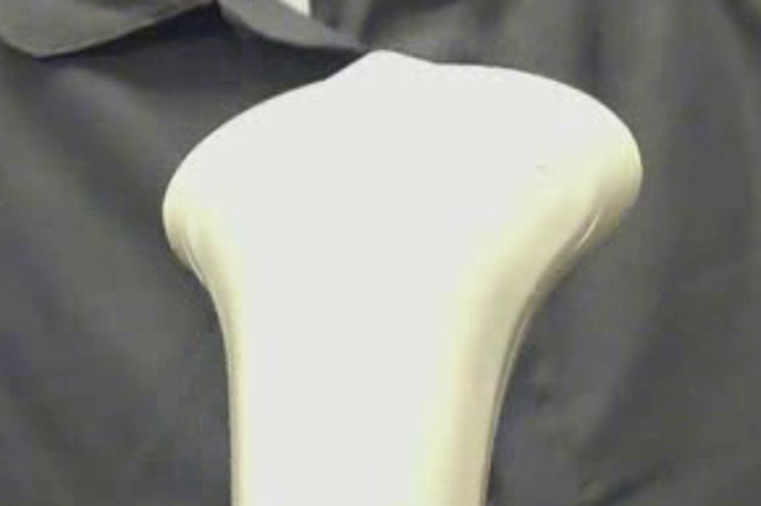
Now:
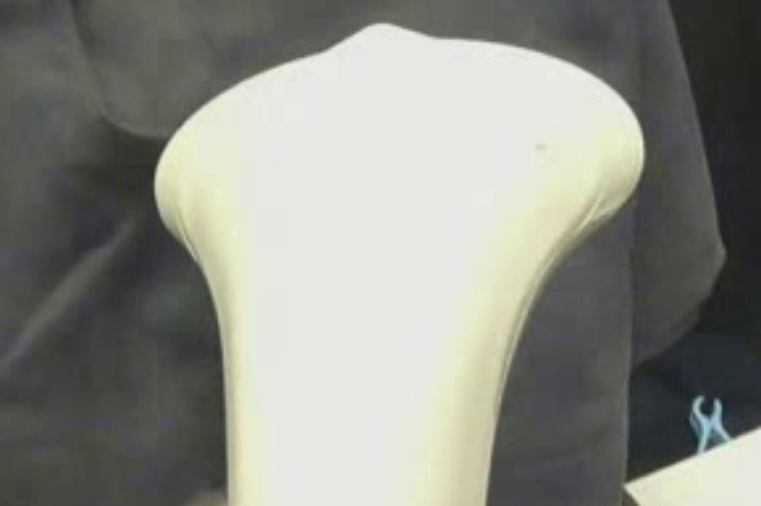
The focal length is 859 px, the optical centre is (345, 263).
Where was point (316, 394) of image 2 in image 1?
moved
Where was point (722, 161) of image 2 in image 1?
out of view
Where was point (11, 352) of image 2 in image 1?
out of view
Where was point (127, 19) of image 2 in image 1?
out of view
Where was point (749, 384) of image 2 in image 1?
out of view
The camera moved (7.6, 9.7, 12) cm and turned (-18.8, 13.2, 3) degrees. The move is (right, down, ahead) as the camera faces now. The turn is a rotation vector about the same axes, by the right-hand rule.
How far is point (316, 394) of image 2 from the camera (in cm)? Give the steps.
Match in image 1: it moved, so can't triangulate
Depth by eye ≈ 12.4 cm
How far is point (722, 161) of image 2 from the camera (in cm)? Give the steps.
Match in image 1: out of view, so can't triangulate
Depth by eye ≈ 114.5 cm
